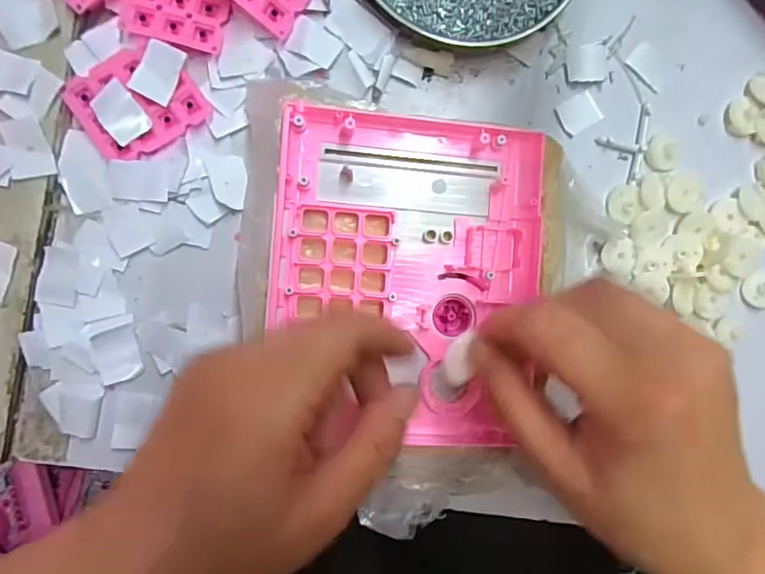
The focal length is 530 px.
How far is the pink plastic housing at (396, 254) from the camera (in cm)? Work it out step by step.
Edges: (404, 115), (406, 445)
True span ~ 16.7 cm
Span in the image = sqrt((406 - 404)**2 + (445 - 115)**2) = 330 px
Distance from the camera = focal length * true span / span in the image = 530 * 16.7 / 330 = 26.8 cm
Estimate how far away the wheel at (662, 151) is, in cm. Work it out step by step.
Edges: (660, 135), (660, 172)
True span ~ 2.3 cm
Span in the image = 172 - 135 = 37 px
Distance from the camera = focal length * true span / span in the image = 530 * 2.3 / 37 = 32.9 cm
